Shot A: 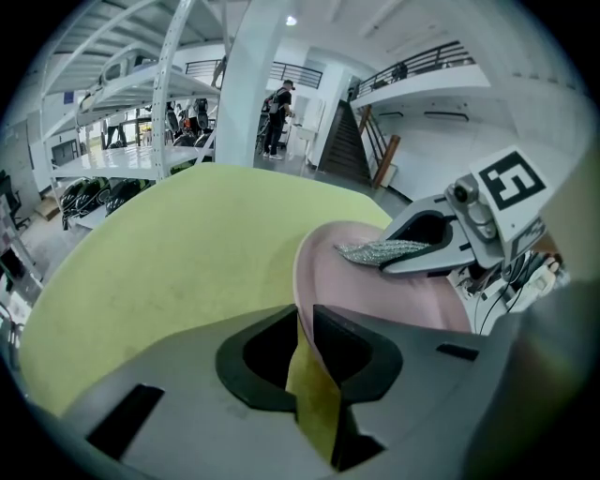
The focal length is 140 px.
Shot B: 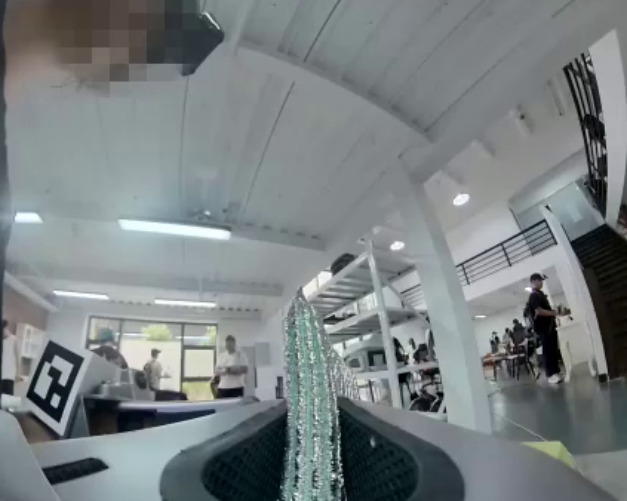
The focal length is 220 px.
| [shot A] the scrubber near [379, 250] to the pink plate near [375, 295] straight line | 5.5 centimetres |
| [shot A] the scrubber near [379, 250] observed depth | 15.3 centimetres |
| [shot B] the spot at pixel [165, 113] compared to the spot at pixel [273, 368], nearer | the spot at pixel [165, 113] |
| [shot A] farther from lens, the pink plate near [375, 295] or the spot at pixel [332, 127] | the spot at pixel [332, 127] |
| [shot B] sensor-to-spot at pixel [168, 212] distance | 243.8 centimetres |
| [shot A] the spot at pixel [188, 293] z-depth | 11.0 centimetres |
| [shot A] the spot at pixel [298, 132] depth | 255.5 centimetres |
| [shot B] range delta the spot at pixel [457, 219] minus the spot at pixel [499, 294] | 101.8 centimetres |
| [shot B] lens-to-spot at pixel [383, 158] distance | 212.9 centimetres |
